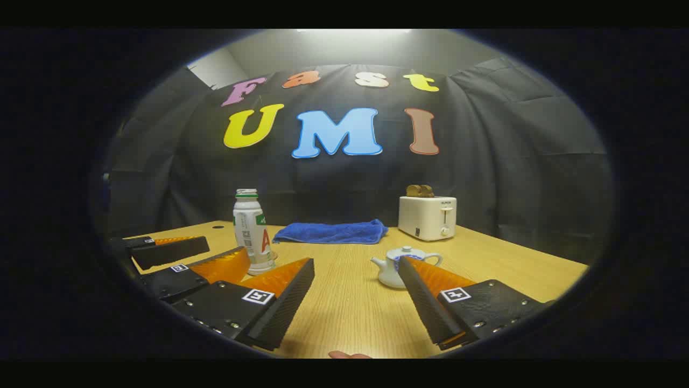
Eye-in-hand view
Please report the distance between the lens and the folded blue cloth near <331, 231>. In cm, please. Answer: 52.5 cm
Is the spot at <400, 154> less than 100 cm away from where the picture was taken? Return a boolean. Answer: true
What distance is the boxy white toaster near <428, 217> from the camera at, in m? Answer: 0.453 m
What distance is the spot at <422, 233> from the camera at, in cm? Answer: 46.9 cm
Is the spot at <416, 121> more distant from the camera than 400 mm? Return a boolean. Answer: true
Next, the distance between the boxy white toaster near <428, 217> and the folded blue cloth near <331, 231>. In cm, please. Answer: 29.9 cm
